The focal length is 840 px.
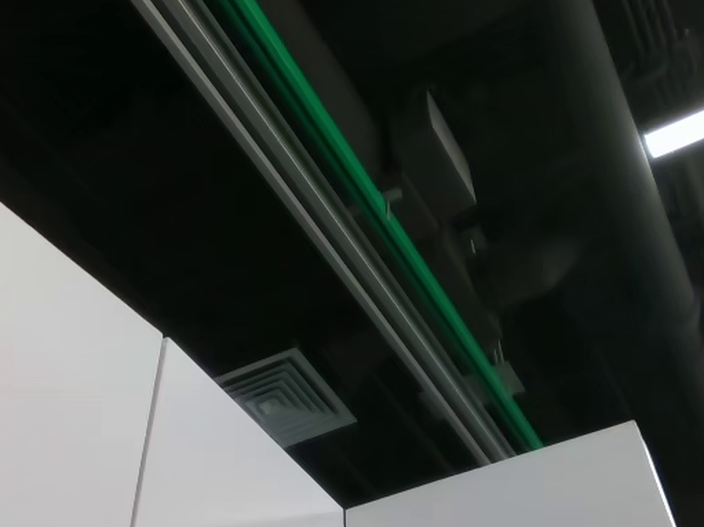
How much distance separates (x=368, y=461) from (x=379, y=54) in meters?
1.741

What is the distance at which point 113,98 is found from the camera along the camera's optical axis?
231.1 cm

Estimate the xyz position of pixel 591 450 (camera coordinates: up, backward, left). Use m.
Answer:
(-0.230, -1.039, -0.294)

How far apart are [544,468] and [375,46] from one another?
5.719ft

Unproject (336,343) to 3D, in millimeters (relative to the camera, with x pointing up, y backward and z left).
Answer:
(-287, -3010, 54)

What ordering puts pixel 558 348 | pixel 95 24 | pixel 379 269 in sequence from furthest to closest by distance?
pixel 558 348, pixel 379 269, pixel 95 24

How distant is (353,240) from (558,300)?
115.6 centimetres

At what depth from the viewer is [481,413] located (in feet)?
10.410

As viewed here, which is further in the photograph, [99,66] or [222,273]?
[222,273]

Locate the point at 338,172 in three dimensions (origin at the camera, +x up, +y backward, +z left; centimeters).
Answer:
(26.5, -243.3, 4.0)

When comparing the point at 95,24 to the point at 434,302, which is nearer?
the point at 95,24

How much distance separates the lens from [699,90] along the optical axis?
9.028 feet

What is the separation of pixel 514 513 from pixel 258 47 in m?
1.482

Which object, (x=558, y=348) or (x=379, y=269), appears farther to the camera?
(x=558, y=348)

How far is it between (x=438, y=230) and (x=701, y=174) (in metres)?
1.000

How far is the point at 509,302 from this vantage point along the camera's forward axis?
330.9 cm

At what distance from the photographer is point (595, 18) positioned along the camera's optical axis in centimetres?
243.9

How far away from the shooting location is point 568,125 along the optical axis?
2782 millimetres

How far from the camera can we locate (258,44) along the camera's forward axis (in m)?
2.163

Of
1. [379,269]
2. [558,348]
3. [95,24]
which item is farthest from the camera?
[558,348]

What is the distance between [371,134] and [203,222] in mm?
598

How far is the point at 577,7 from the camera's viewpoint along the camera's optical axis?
2406 millimetres

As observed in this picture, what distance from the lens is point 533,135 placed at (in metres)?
2.797
